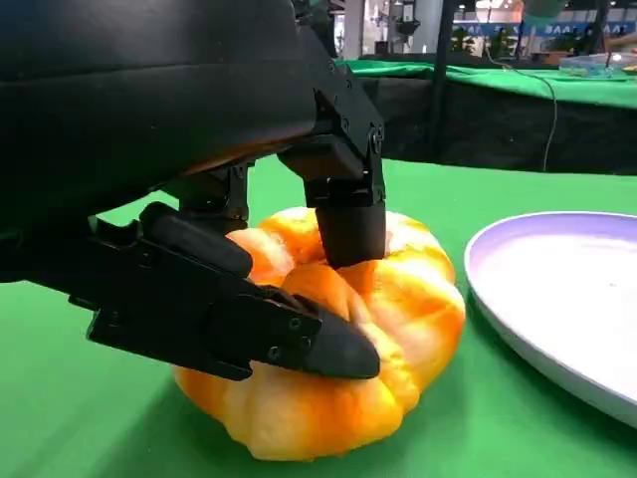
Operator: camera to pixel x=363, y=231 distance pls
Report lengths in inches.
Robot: 5.4 inches
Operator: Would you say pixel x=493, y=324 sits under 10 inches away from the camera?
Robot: yes
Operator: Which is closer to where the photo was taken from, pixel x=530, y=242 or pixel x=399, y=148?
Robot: pixel x=530, y=242
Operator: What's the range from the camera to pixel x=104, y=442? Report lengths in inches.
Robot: 5.5 inches
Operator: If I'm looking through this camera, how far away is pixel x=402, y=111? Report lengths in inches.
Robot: 35.0 inches
